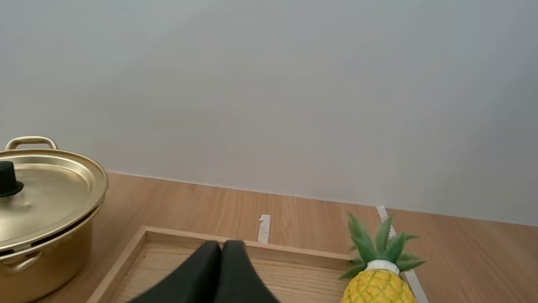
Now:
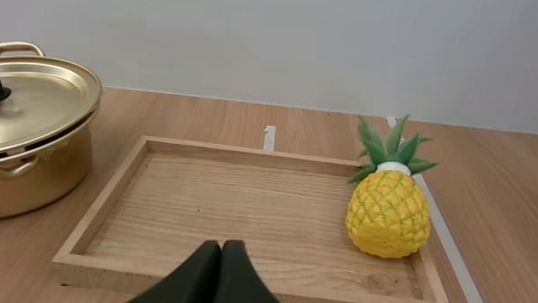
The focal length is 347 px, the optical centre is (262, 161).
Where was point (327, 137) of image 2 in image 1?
[319, 227]
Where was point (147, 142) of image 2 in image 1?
[146, 233]
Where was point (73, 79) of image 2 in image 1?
[81, 172]
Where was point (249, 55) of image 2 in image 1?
[247, 148]
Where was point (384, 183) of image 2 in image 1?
[374, 283]
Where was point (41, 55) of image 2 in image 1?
[54, 148]
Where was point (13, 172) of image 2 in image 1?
[16, 268]
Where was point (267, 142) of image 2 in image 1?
[262, 232]
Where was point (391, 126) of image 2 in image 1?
[382, 217]
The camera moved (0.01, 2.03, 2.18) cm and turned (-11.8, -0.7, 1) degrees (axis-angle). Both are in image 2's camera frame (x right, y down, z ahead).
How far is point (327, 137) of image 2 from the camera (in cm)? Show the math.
Same point in image 1: (319, 227)
Lens distortion: small
With the camera's turn undone = (319, 227) rotated by (11.8, 0.7, -1) degrees = (323, 154)
Parallax in y = 154 − 137 = 17 px
Pixels from centre = 154 − 161 = -7 px
Depth = (focal length × move down − pixels from centre × move ahead) / parallax = (347 × 2.03 − (-7) × 2.18) / 17 = (704.41 − (-15.26)) / 17 = 719.67 / 17 = 42.3 cm
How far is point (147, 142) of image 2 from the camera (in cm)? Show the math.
Same point in image 1: (146, 233)
Lens distortion: small
With the camera's turn undone = (146, 233) rotated by (11.8, 0.7, -1) degrees = (154, 162)
Parallax in y = 162 − 142 = 20 px
Pixels from centre = 162 − 161 = 1 px
Depth = (focal length × move down − pixels from centre × move ahead) / parallax = (347 × 2.03 − 1 × 2.18) / 20 = (704.41 − 2.18) / 20 = 702.23 / 20 = 35.1 cm
